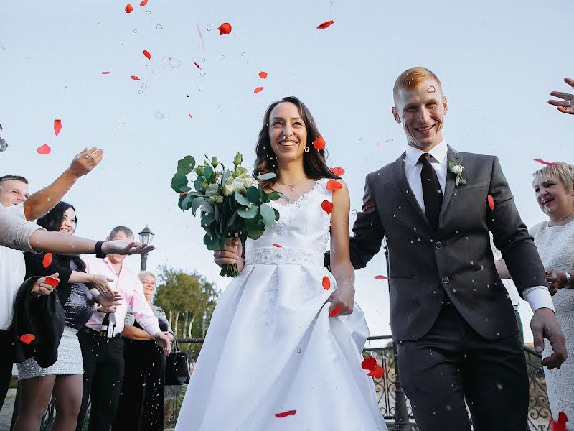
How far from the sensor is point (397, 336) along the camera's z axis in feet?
8.51

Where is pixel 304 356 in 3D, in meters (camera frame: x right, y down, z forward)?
(0.10, 0.76, 2.72)

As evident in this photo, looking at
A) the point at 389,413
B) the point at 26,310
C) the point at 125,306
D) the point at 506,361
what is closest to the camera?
the point at 506,361

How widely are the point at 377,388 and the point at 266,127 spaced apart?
903 cm

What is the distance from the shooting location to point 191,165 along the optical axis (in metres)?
3.32

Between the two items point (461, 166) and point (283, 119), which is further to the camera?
point (283, 119)

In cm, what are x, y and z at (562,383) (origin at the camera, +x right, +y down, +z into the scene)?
(185, 113, 332)

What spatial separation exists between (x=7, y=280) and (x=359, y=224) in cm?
247

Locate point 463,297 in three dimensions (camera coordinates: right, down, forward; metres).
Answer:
(0.87, 0.40, 2.46)

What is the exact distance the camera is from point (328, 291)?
3.04 m

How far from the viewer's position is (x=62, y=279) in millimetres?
4390

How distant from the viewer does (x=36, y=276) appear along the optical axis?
12.9 feet

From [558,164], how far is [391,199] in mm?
1772

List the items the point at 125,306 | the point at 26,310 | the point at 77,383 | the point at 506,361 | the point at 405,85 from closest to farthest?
the point at 506,361 < the point at 405,85 < the point at 26,310 < the point at 77,383 < the point at 125,306

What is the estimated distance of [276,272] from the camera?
3202mm

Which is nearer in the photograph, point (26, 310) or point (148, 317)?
point (26, 310)

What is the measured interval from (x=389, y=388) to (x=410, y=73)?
8858mm

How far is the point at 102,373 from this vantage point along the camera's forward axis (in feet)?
18.1

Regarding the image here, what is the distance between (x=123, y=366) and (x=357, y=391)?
3.92 m

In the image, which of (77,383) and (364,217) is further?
(77,383)

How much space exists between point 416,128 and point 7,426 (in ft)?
33.6

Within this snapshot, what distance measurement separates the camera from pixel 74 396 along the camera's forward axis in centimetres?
456

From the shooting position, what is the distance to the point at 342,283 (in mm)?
3054
